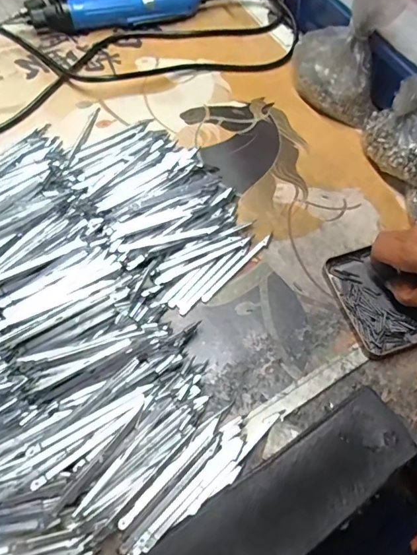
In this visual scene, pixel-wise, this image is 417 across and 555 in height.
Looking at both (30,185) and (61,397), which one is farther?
(30,185)

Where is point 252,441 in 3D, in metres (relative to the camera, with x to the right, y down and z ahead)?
(0.033, 0.120, 0.334)

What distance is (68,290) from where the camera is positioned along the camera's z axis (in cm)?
35.4

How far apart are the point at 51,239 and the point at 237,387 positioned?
19.4 centimetres

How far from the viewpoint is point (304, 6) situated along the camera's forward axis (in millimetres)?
554

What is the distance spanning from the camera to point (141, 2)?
0.555 metres

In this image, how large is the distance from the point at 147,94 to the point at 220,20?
179 mm

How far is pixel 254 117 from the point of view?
19.51 inches

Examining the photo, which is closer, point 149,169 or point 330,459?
point 330,459

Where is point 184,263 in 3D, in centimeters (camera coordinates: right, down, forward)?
(-2.0, -1.3, 40.0)

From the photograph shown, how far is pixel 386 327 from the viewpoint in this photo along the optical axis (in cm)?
37.4

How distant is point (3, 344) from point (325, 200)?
1.018 ft

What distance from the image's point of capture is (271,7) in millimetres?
591

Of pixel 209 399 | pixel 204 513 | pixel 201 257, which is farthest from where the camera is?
pixel 201 257

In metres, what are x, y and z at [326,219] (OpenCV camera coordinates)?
(0.116, -0.057, 0.427)

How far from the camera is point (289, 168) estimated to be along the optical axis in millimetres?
459

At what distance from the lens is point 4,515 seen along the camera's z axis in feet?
0.989

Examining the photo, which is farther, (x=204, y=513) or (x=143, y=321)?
(x=143, y=321)

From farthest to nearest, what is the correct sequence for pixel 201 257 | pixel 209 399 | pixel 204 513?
pixel 201 257, pixel 209 399, pixel 204 513

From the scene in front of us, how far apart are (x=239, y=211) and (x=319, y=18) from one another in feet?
1.008

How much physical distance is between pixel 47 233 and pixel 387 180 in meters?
0.333

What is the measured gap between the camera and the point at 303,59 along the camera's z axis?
1.602 feet

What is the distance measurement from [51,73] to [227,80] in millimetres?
205
